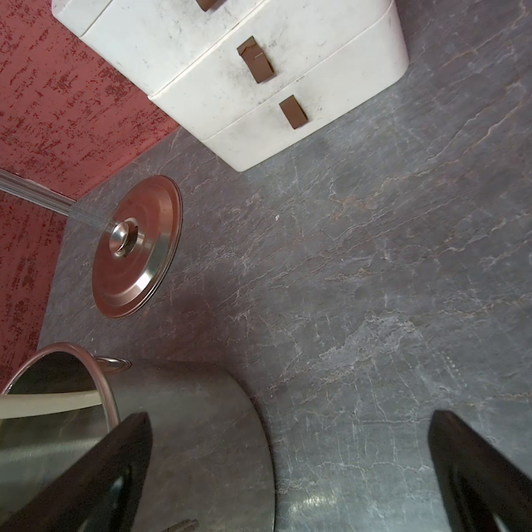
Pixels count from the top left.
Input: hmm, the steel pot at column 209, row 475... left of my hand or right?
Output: left
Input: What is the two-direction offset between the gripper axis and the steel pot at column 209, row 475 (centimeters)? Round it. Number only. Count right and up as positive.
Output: (-6, -14)
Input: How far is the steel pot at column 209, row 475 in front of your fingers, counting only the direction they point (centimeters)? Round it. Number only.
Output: 7
